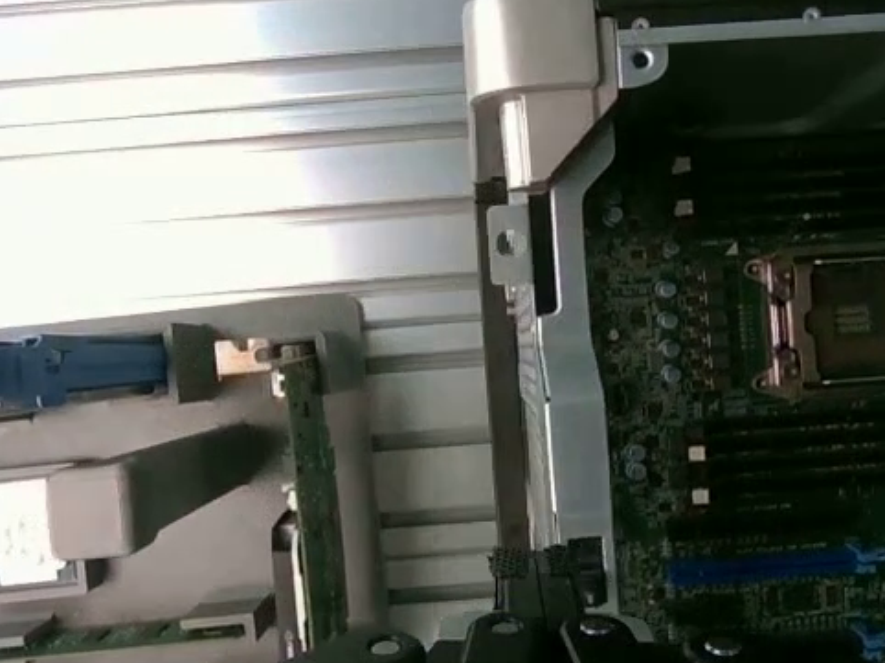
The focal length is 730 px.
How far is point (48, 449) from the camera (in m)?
0.36
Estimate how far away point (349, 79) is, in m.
0.37
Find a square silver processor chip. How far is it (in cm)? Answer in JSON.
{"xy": [852, 309], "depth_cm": 35.0}
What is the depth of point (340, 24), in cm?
37.1
